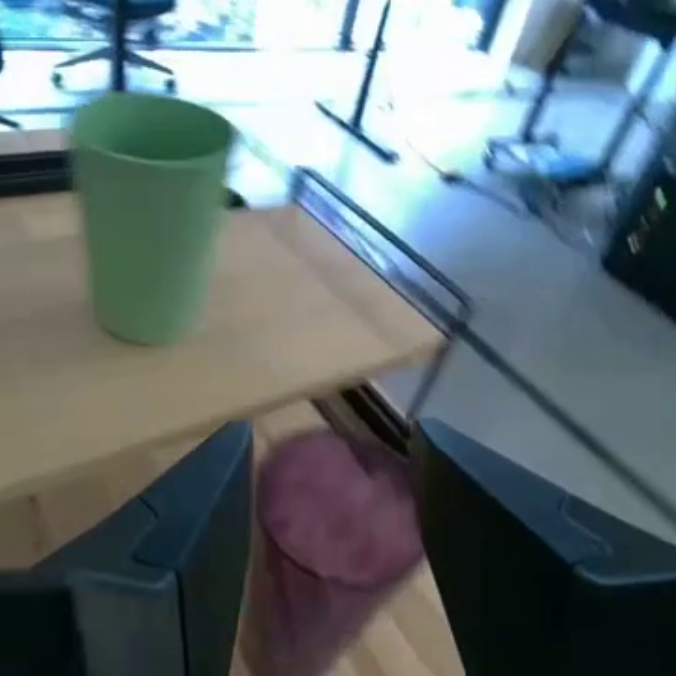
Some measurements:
To keep the green cup in the shot while discarding one half, right or left, which half goes?
(A) right
(B) left
=> A
If you guide a person facing the camera toward the green cup by clock directions, with 12 straight ahead, is it closer to 9 o'clock or 3 o'clock?
(A) 9 o'clock
(B) 3 o'clock
=> B
